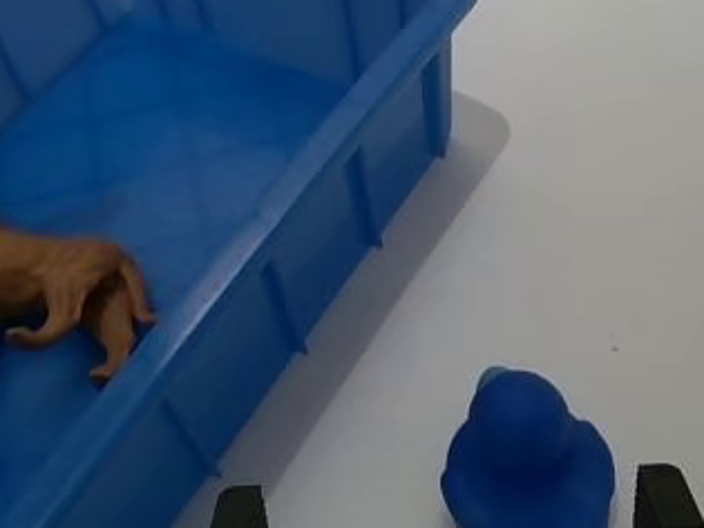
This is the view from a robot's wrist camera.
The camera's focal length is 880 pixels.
In camera coordinates, the small blue duck toy at (530, 464) has a depth of 21.9 centimetres.
For point (32, 121) versus the blue box at (365, 171), closer to the camera is the blue box at (365, 171).
The distance from the camera to the reddish-brown doll at (7, 278) comes out to 28.3 centimetres.
